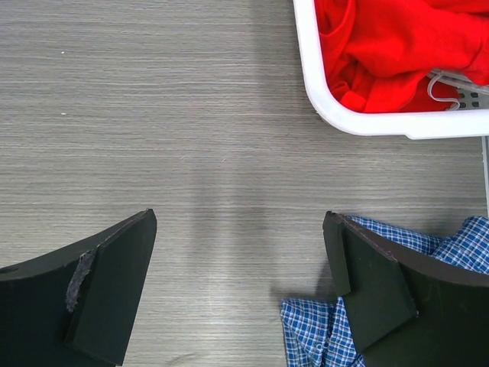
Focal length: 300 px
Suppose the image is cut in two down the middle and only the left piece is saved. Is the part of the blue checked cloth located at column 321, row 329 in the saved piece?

no

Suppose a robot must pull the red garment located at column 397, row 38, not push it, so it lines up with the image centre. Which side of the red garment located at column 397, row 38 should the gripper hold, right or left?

left

